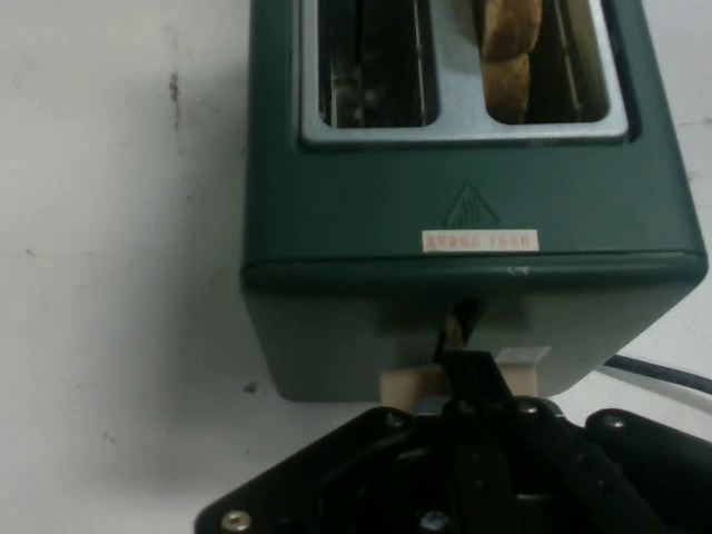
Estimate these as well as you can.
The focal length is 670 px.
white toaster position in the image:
Not in the image
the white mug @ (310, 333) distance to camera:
Not in this picture
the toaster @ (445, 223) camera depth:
17.7 centimetres
